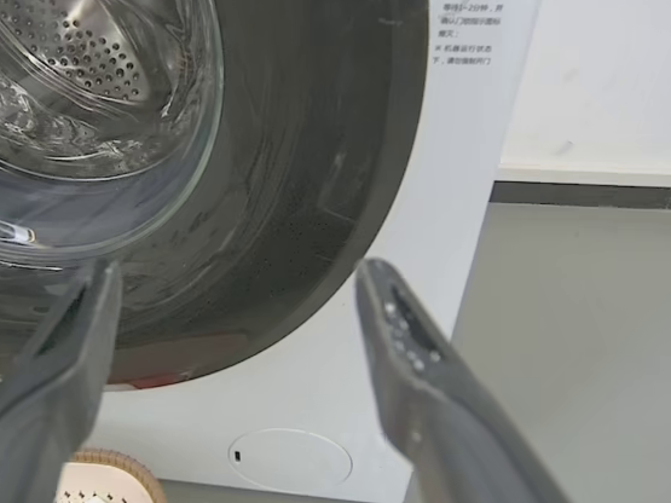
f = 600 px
**Work out how far the dark skirting at (642, 195) is from the surface at (527, 350).**
42.6 cm

**Please determine how far apart the surface at (561, 64) and the surface at (660, 198) are.**
31.9 cm

**What's the camera-distance offset of the dark skirting at (642, 195) beyond the surface at (527, 350)?**
25.4 cm

**Distance, the surface at (574, 22) to the surface at (339, 69)?**
74.2 cm

**Not the pixel distance, the real one: how far is the surface at (443, 59) from the surface at (21, 473)?**
31.0 cm

**The surface at (339, 69) vs the surface at (561, 64), which is nearer the lens?**
the surface at (339, 69)

